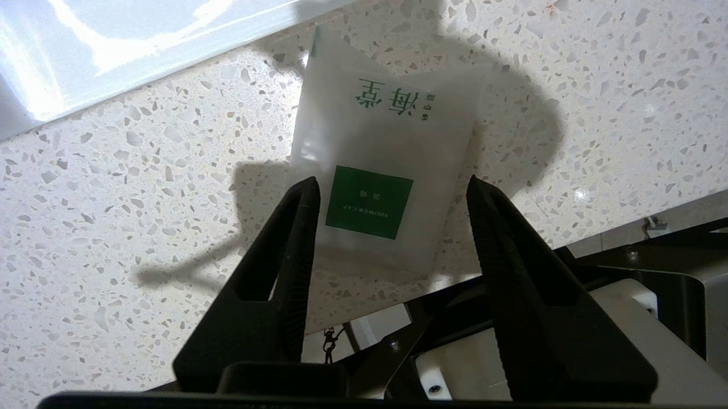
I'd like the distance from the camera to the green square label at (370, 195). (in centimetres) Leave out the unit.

14.3

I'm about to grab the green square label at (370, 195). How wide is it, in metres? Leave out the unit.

0.029

